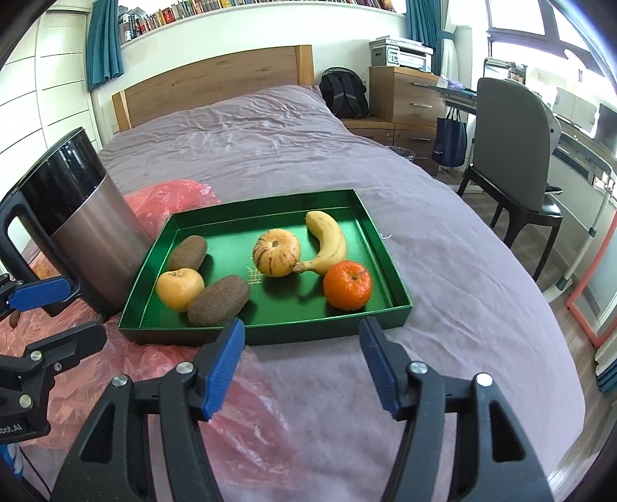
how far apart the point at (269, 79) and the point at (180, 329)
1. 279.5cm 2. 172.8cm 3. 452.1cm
2.

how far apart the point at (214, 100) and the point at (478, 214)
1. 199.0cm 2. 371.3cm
1.

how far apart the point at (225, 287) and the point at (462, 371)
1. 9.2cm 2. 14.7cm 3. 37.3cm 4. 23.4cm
4.

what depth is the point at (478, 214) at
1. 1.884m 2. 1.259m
2.

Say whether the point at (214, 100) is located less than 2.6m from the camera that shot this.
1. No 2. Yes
2.

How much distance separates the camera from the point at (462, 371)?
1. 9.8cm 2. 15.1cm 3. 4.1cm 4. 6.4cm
2.

